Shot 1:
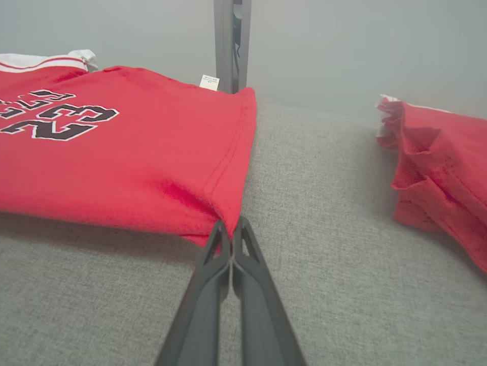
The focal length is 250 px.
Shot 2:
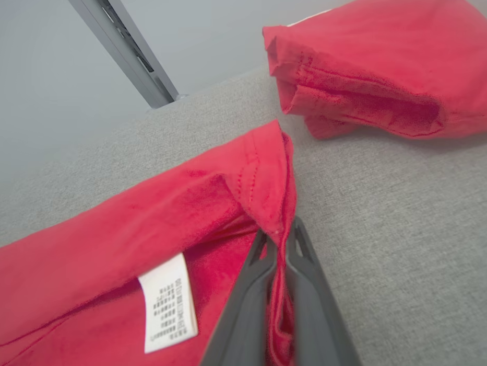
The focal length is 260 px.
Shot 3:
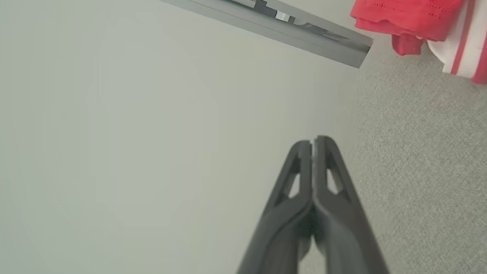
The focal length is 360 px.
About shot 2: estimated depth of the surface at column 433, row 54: 0.138m.
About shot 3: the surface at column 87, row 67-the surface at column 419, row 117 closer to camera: The surface at column 419, row 117.
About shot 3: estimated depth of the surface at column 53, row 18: 0.683m.
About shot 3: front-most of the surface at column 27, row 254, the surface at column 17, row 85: The surface at column 17, row 85.
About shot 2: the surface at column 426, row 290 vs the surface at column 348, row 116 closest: The surface at column 426, row 290.
